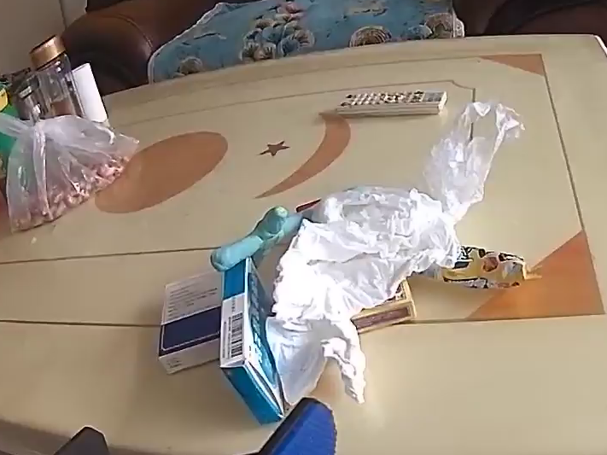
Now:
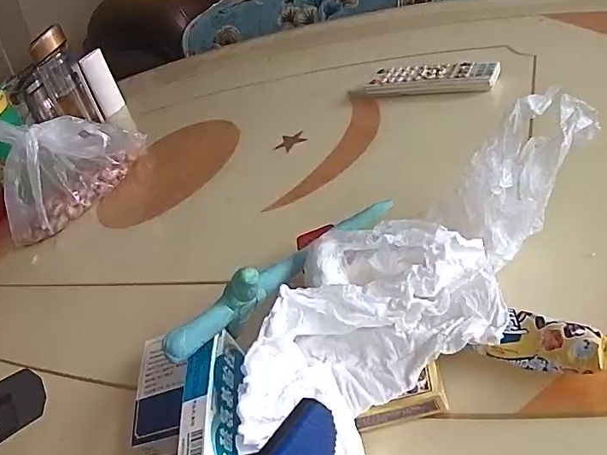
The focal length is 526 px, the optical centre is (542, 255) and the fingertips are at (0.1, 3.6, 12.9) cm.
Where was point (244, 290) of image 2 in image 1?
[274, 223]
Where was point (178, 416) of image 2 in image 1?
[211, 318]
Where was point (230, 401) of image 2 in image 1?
[258, 303]
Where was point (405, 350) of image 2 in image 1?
[387, 272]
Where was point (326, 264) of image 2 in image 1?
[331, 212]
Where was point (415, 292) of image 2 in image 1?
[396, 230]
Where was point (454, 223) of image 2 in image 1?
[421, 189]
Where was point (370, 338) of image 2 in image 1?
[361, 266]
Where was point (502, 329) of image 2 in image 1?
[455, 257]
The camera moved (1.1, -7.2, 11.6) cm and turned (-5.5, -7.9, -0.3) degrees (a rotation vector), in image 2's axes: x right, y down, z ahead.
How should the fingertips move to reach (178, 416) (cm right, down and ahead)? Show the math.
Match in image 1: (211, 318)
Lens distortion: too large to triangulate
Estimated depth ≈ 24.4 cm
Right of the camera ≈ -21.4 cm
Down from the camera ≈ 9.5 cm
Offset = (right, down, depth) − fingertips = (-21.4, 9.5, 24.4) − (0.1, 3.6, 12.9) = (-21.5, 5.9, 11.5) cm
Between the fingers? no
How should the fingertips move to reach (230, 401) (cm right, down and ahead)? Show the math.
Match in image 1: (258, 303)
Lens distortion: too large to triangulate
Estimated depth ≈ 22.1 cm
Right of the camera ≈ -15.6 cm
Down from the camera ≈ 7.3 cm
Offset = (right, down, depth) − fingertips = (-15.6, 7.3, 22.1) − (0.1, 3.6, 12.9) = (-15.7, 3.7, 9.2) cm
Between the fingers? no
